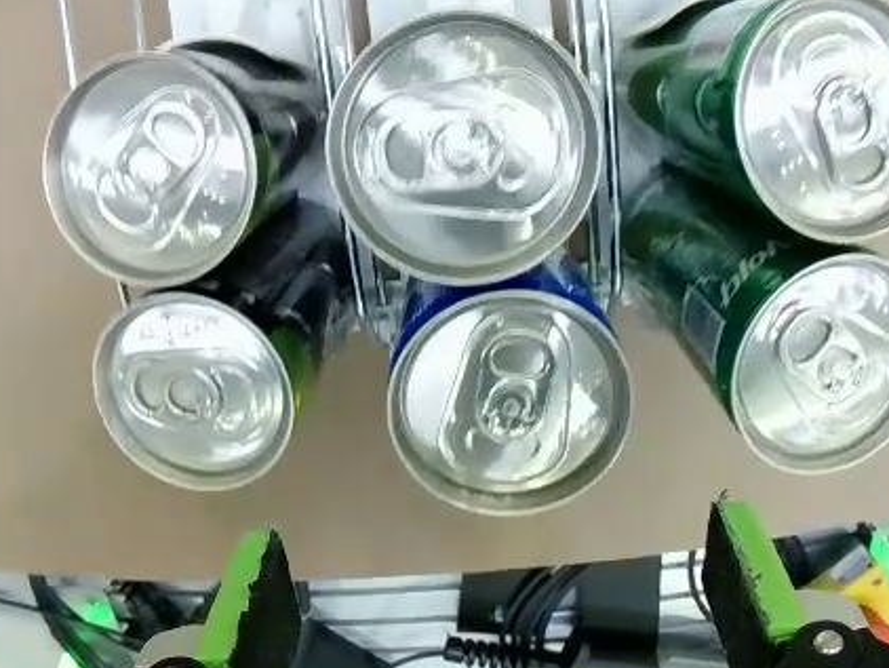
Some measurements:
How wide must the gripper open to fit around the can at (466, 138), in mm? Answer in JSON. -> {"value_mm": 52}
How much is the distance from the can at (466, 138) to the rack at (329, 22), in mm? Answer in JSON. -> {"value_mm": 143}
